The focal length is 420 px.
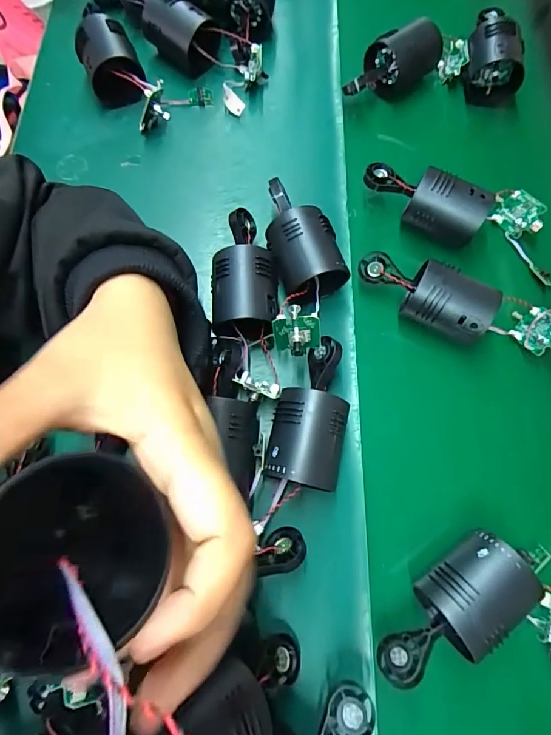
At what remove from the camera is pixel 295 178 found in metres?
0.411

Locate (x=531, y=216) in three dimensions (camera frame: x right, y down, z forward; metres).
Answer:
(0.246, -0.146, 0.401)

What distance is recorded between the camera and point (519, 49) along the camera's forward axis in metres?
0.428

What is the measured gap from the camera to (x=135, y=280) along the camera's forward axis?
0.612 ft

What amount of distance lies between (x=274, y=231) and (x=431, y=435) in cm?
53.5

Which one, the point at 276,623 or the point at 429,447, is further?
the point at 429,447

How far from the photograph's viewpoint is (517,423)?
697 millimetres

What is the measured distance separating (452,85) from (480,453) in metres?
0.541

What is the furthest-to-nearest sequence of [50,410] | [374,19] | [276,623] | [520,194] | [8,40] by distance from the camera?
[8,40] > [374,19] > [520,194] > [276,623] > [50,410]

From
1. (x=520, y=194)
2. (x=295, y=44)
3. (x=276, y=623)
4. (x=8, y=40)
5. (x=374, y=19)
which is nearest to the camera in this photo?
(x=276, y=623)

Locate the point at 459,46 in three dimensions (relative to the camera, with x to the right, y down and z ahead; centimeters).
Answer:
(20.8, -36.6, 45.7)

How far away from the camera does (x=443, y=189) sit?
0.362 m

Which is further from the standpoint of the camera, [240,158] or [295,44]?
[295,44]

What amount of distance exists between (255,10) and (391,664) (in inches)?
23.34

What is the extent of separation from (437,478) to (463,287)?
0.471m

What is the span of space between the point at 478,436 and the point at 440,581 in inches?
18.83

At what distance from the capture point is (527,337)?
0.378 metres

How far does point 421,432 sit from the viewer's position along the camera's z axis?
0.747 m

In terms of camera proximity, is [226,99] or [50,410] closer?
[50,410]

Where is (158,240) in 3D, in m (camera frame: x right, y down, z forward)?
(-0.065, -0.071, 0.226)

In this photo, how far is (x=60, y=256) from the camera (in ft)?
0.701

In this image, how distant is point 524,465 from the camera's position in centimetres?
67.6

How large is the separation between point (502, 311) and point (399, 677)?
0.303 metres
